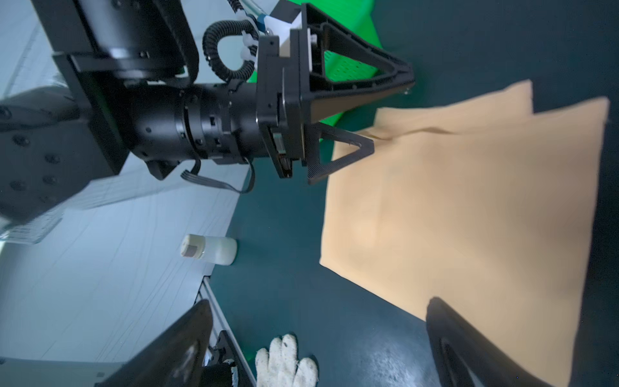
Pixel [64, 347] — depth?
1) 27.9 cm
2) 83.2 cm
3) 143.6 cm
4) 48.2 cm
4)
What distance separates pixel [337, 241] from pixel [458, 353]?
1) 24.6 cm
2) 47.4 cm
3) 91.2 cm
1)
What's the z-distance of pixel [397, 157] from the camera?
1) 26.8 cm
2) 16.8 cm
1)
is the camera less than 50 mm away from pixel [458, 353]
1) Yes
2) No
2)
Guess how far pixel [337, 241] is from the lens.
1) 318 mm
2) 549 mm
1)
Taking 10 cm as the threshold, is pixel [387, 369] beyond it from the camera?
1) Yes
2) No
1)
